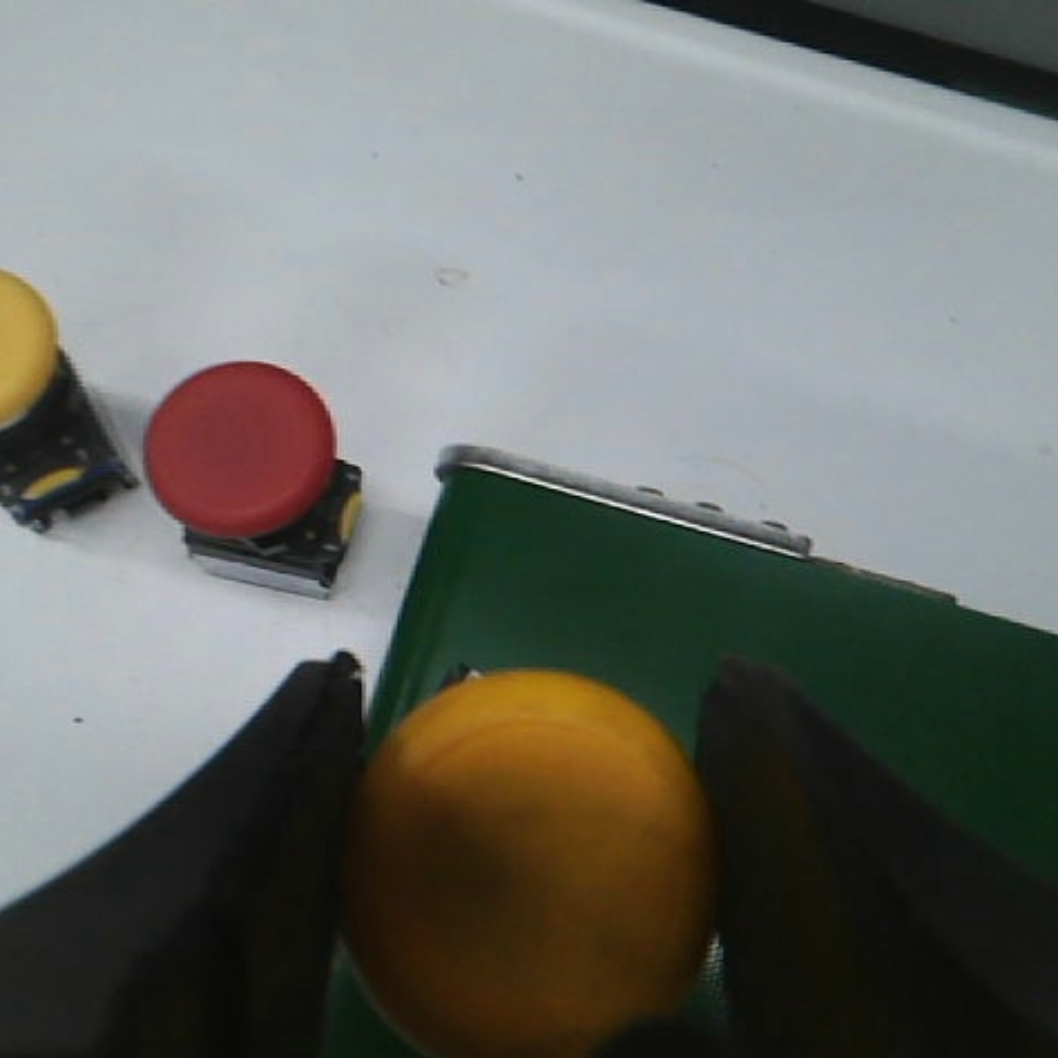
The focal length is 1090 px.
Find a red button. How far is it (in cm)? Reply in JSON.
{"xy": [242, 445], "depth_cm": 22.4}
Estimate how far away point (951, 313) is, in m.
0.331
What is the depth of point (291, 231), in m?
0.323
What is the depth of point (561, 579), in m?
0.224
